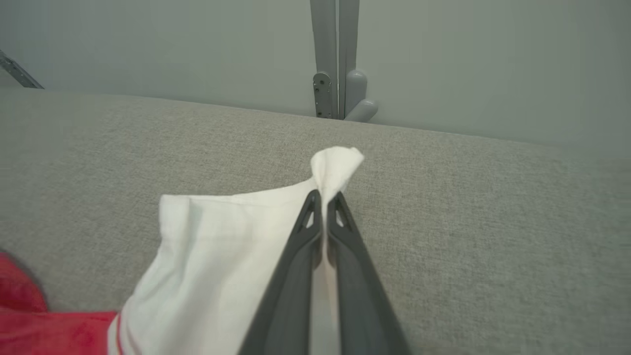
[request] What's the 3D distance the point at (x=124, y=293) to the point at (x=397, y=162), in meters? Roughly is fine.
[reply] Around 0.19 meters.
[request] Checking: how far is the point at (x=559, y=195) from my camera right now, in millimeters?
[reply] Around 164 millimeters.
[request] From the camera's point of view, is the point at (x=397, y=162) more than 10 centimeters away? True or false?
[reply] True.
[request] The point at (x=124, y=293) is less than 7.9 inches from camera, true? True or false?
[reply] True.
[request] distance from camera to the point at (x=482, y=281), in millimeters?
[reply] Around 129 millimeters.
